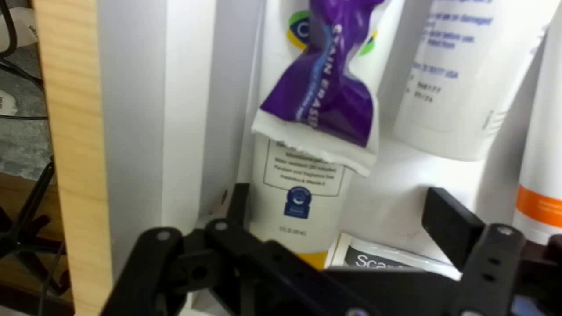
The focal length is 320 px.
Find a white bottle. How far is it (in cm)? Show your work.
Pixel: (461, 83)
Endpoints: (420, 42), (518, 88)
Size in pixels = sqrt((518 - 420)^2 + (88 - 42)^2) = 108 px
Actual size: about 3.7 cm
Distance = focal length * actual size / size in pixels = 320 * 3.7 / 108 = 11.0 cm
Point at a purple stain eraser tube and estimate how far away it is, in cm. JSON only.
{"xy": [329, 87], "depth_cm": 12.1}
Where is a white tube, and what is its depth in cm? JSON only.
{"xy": [303, 197], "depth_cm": 15.0}
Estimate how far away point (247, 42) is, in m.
0.14
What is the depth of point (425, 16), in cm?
13.5
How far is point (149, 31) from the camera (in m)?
0.10
